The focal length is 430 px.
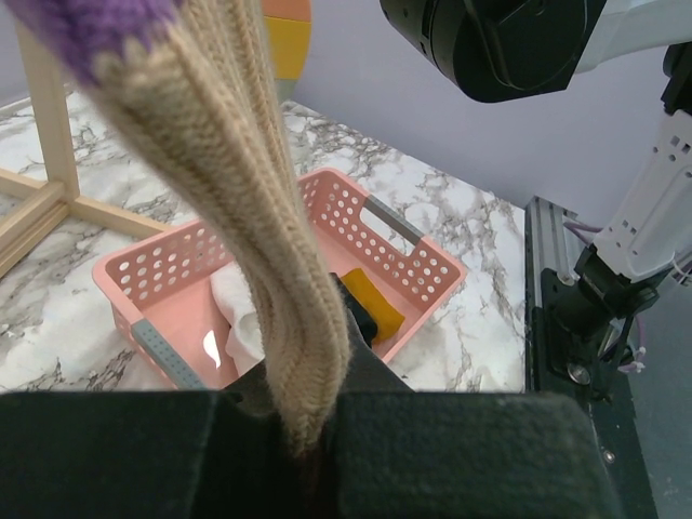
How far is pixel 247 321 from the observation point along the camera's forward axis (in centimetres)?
36.9

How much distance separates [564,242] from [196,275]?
61.5cm

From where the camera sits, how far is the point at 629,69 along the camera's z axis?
637 mm

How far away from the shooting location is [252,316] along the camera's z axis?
1.231 feet

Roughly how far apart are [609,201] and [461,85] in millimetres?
757

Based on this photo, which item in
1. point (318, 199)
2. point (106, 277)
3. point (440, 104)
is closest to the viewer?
point (106, 277)

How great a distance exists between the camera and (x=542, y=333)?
54.9 centimetres

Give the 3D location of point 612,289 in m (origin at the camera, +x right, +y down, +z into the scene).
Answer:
(0.301, 0.028, 0.481)

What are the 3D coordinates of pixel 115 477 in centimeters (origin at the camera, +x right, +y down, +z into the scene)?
(-1.7, 1.5, 3.0)

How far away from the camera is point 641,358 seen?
0.576 m

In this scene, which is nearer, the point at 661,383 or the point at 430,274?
the point at 430,274

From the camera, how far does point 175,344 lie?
14.96 inches

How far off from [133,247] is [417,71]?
0.571 metres

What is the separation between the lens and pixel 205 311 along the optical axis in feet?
1.355

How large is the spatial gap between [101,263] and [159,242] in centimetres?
4.9

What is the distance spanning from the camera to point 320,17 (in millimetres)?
704

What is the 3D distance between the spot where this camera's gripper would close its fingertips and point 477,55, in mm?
107

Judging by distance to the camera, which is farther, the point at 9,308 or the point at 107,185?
the point at 107,185

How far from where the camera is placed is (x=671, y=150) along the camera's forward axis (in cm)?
34.4

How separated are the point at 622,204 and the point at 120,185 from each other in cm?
55.3

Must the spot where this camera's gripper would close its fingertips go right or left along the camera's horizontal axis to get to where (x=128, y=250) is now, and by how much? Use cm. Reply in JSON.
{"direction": "left", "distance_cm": 17.0}

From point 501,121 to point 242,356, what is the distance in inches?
23.72

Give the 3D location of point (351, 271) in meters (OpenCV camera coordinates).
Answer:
(0.003, 0.008, 0.483)

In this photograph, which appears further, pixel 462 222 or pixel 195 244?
pixel 462 222

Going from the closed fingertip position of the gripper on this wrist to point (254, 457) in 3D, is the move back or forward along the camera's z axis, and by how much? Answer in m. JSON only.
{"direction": "back", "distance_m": 0.099}

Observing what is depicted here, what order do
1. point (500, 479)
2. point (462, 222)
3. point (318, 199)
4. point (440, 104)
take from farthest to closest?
point (440, 104) > point (462, 222) > point (318, 199) > point (500, 479)

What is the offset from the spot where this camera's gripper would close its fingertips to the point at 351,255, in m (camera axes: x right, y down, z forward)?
(0.010, -0.030, 0.385)
